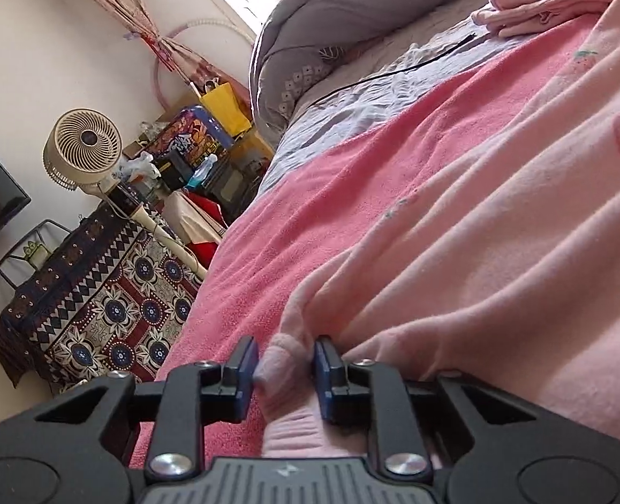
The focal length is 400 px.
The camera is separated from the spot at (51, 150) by 41 in.
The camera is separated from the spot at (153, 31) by 80 in.
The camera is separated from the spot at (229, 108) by 84 in.
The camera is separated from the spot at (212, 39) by 85 in.
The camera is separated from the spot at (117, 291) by 46 in.
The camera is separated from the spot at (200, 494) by 2 in.
